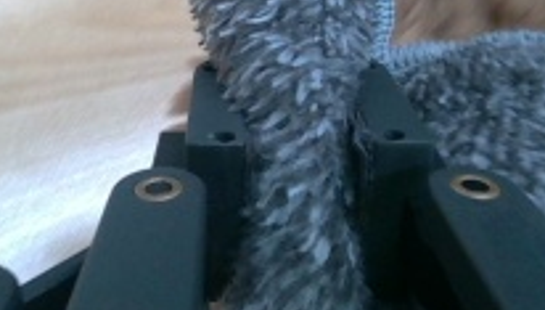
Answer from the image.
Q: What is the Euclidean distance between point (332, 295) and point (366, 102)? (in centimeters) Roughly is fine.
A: approx 3 centimetres
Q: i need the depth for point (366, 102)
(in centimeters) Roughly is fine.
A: Around 9 centimetres.
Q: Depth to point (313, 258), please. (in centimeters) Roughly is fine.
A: Approximately 9 centimetres.
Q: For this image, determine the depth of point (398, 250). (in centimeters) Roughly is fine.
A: Maybe 9 centimetres.
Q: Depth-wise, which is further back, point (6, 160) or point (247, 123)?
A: Point (6, 160), it's more distant.
